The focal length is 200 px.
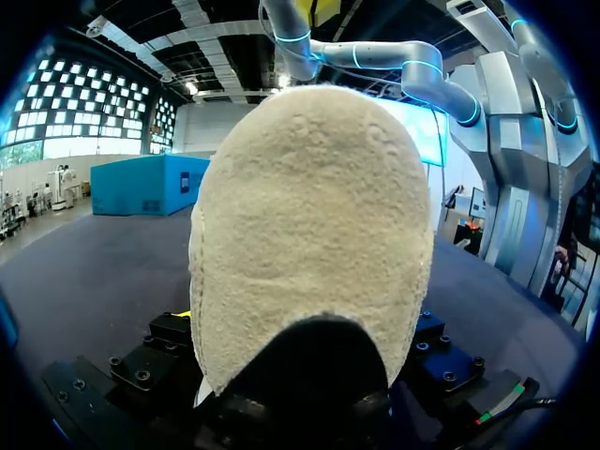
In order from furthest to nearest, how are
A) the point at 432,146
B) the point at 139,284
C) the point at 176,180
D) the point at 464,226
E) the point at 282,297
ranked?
1. the point at 464,226
2. the point at 432,146
3. the point at 176,180
4. the point at 139,284
5. the point at 282,297

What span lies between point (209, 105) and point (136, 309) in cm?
735.7

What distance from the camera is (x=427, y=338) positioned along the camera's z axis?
6.2 cm

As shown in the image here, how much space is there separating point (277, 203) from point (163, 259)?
0.222 m

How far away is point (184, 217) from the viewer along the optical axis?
14.77 inches

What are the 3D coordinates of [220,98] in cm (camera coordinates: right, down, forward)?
(-265.3, -448.7, 534.6)

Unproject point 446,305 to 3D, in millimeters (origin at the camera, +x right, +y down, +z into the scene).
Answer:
(151, 77, 150)

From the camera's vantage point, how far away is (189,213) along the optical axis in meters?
0.417

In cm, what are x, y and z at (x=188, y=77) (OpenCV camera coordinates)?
(-311.1, -434.1, 373.4)

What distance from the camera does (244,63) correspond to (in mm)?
3670

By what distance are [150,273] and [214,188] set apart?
18.4cm

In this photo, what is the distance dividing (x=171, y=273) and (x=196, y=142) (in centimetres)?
698.0

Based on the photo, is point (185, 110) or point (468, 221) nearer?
point (468, 221)

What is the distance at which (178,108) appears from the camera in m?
5.047

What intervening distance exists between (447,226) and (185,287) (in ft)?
10.332

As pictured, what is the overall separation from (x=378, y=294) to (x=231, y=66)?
5.314 m

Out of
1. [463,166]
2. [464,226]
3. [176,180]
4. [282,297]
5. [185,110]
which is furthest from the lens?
[185,110]

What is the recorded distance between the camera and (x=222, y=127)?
565.1cm

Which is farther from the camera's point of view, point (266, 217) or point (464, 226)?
point (464, 226)

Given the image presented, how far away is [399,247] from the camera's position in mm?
46

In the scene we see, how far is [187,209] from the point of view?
451 mm

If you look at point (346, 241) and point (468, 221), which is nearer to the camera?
point (346, 241)

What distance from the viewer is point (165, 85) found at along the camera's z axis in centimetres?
375.7
